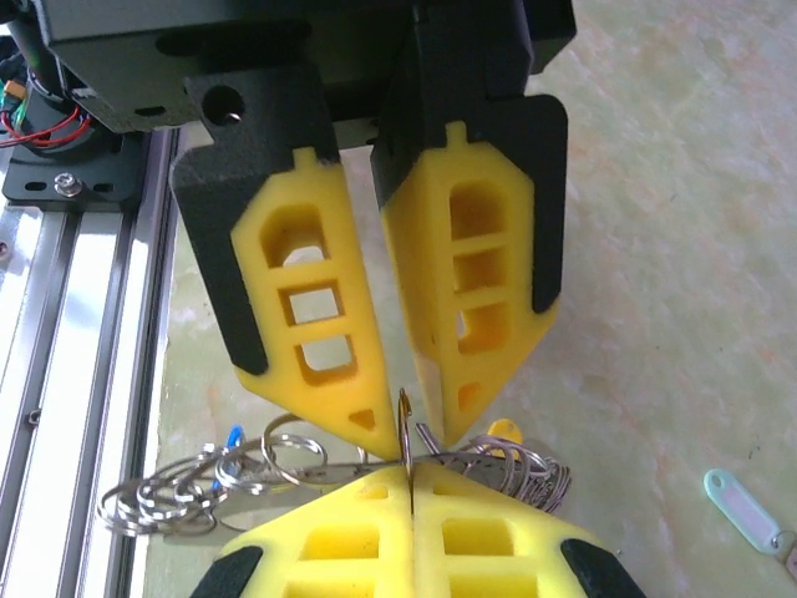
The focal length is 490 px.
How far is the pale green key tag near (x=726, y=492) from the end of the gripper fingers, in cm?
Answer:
around 26.5 cm
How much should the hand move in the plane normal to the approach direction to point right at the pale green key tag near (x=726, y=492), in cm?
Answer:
right by 18.2 cm, then down by 14.1 cm
